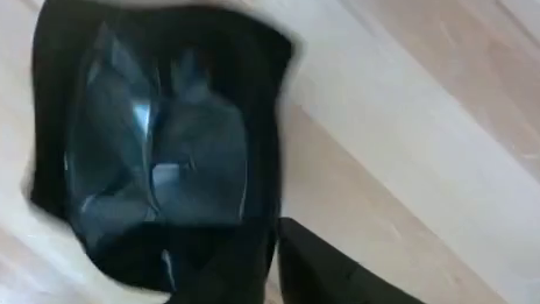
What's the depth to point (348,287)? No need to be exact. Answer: 7cm.
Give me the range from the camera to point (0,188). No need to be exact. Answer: 17cm.
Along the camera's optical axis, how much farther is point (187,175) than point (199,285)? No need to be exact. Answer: 6cm.
